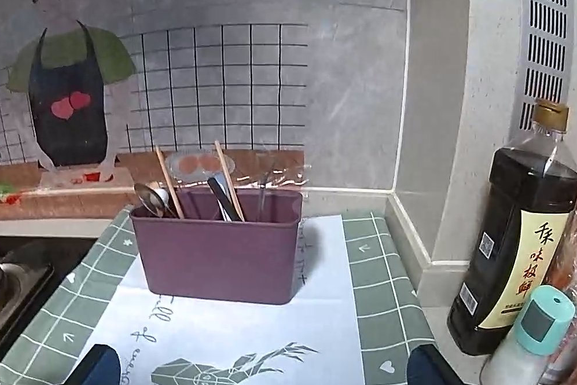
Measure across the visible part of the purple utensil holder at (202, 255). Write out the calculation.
True size ~ 18.0 cm
Edge pixels: (136, 236), (295, 248)
Size in pixels = sqrt((295 - 136)**2 + (248 - 236)**2) = 159 px
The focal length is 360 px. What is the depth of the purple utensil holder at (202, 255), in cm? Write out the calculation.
Distance = focal length * true size / size in pixels = 360 * 18.0 / 159 = 40.8 cm
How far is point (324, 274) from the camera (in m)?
0.457
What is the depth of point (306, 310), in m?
0.405
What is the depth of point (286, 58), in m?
0.457
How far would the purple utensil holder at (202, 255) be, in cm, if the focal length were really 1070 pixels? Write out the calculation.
Distance = focal length * true size / size in pixels = 1070 * 18.0 / 159 = 121.1 cm
